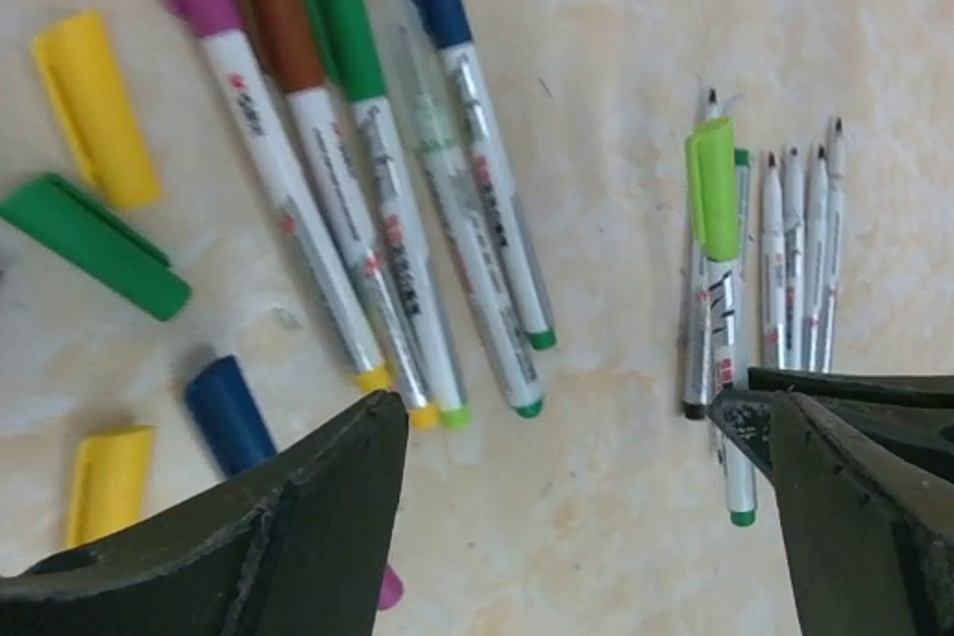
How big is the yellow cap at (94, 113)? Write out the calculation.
Actual span ≈ 4.0 cm
Opposite edges: (61, 20), (129, 208)
Apparent span = sqrt((129 - 61)^2 + (208 - 20)^2) = 200 px
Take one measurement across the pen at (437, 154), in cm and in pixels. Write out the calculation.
Actual span ≈ 13.1 cm
Opposite edges: (389, 0), (519, 414)
Apparent span = sqrt((519 - 389)^2 + (414 - 0)^2) = 434 px
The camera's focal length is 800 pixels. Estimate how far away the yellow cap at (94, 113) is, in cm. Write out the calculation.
Depth = focal length * actual span / apparent span = 800 * 4.0 / 200 = 16.0 cm
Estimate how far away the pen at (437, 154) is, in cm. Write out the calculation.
Depth = focal length * actual span / apparent span = 800 * 13.1 / 434 = 24.1 cm
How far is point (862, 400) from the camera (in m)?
0.236
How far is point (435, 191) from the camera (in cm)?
23.5
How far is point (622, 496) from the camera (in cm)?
31.3
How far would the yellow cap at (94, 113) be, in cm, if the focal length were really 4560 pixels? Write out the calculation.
Depth = focal length * actual span / apparent span = 4560 * 4.0 / 200 = 91.2 cm
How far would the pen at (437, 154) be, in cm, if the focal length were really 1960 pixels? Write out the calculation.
Depth = focal length * actual span / apparent span = 1960 * 13.1 / 434 = 59.2 cm
